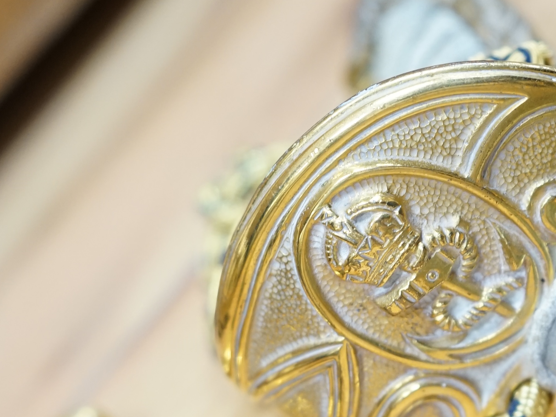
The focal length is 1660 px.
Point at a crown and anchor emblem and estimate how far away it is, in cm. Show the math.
Position in the image: (415, 266)
Edge pixels: (320, 220), (515, 312)
Size in pixels = √((515 − 320)² + (312 − 220)²) = 216 px
Physical size ≈ 3.8 cm
Depth = focal length × physical size ÷ size in pixels = 1660 × 3.8 ÷ 216 = 29.2 cm
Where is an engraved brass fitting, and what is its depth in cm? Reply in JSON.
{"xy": [487, 262], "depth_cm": 29.4}
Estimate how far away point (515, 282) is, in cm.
29.7
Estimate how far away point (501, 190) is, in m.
0.289
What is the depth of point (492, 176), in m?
0.287
